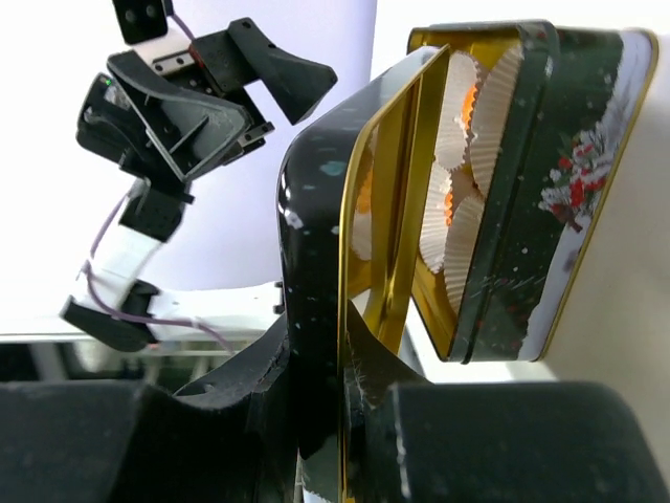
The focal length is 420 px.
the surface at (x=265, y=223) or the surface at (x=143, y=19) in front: the surface at (x=143, y=19)
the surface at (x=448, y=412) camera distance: 3 centimetres
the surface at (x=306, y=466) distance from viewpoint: 11 centimetres
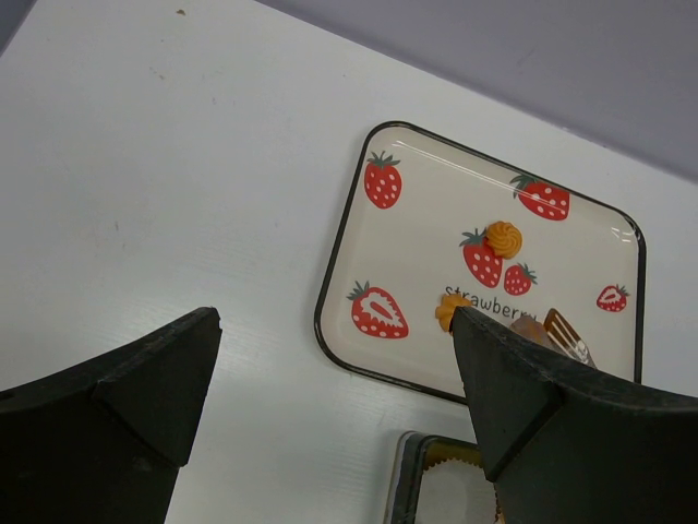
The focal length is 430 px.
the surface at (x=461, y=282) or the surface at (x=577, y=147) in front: the surface at (x=461, y=282)
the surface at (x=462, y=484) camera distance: 36 centimetres
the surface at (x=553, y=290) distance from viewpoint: 46 centimetres
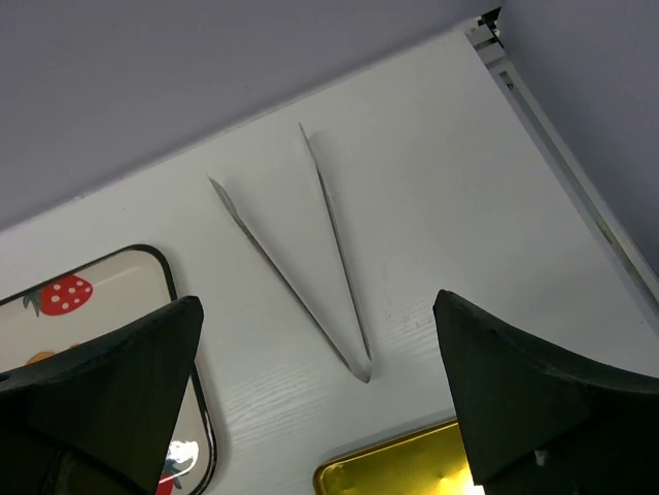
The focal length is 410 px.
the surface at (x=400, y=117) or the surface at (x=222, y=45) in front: the surface at (x=222, y=45)
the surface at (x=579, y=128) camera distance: 42 centimetres
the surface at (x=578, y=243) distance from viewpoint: 38 centimetres
